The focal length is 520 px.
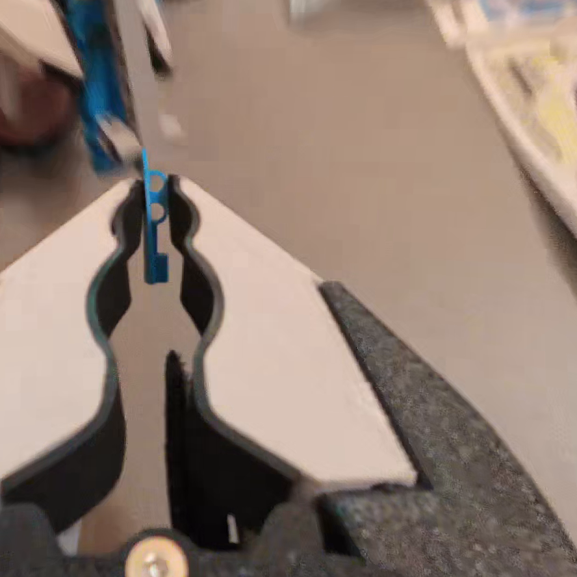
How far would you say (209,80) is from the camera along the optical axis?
315 millimetres

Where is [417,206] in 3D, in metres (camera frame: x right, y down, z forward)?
(0.059, -0.042, 0.278)

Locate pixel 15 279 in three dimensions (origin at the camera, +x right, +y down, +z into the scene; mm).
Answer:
(-50, -1, 87)

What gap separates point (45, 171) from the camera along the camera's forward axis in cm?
28.3

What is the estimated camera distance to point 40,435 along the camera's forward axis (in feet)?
0.21

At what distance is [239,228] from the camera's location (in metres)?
0.11

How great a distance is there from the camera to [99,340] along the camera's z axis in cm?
8.0

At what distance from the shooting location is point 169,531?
195mm

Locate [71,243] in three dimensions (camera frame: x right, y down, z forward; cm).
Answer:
(-4.3, -0.9, 9.7)

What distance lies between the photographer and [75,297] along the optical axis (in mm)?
86

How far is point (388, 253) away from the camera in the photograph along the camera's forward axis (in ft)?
0.87

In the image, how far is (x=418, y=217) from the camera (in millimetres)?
276

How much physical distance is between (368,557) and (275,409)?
20mm
